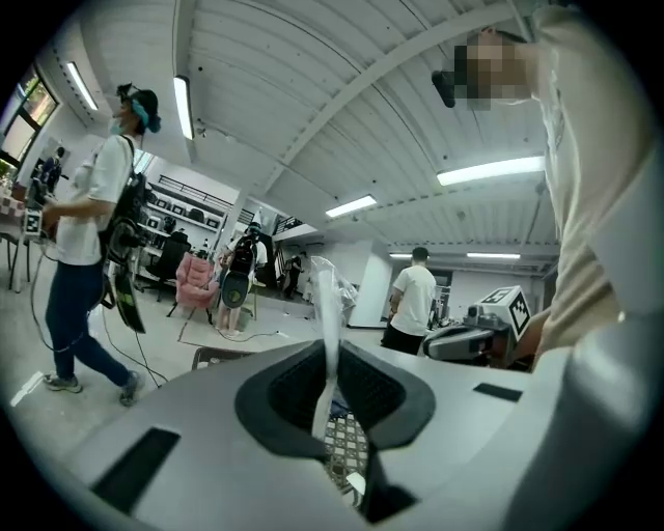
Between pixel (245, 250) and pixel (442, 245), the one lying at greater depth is pixel (442, 245).
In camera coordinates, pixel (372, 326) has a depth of seventeen feet.
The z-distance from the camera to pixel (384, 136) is five feet.
